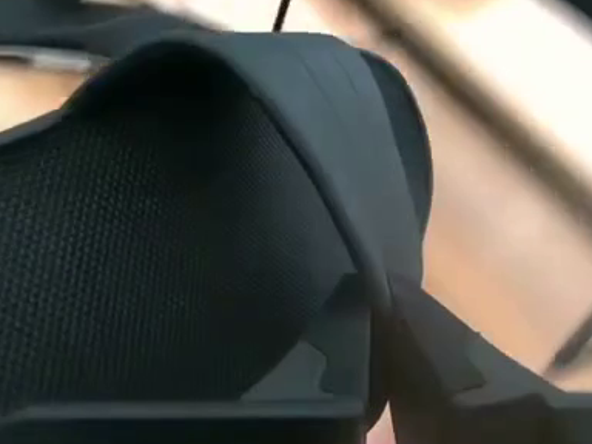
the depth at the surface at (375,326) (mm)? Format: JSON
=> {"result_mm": 89}
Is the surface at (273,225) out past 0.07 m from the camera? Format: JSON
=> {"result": true}
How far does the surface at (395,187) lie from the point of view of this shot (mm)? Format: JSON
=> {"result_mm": 125}
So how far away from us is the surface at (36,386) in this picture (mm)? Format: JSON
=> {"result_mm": 100}
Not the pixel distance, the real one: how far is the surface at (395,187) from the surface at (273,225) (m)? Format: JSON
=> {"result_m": 0.032}
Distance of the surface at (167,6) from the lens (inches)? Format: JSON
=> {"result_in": 21.2}
